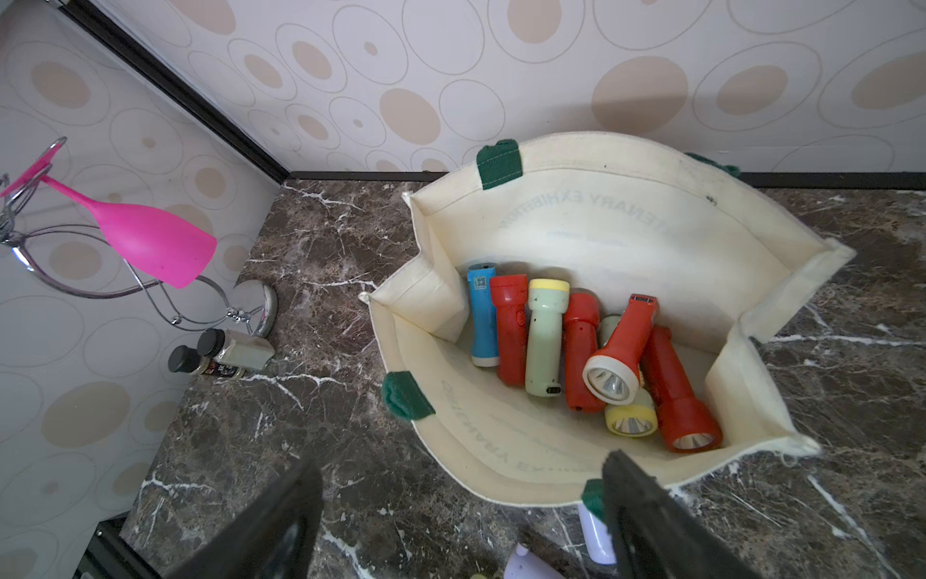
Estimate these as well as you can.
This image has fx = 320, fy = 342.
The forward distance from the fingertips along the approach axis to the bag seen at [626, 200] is 22.0 centimeters.
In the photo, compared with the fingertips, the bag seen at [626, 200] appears higher.
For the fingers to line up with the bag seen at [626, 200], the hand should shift 14.0 centimeters right.
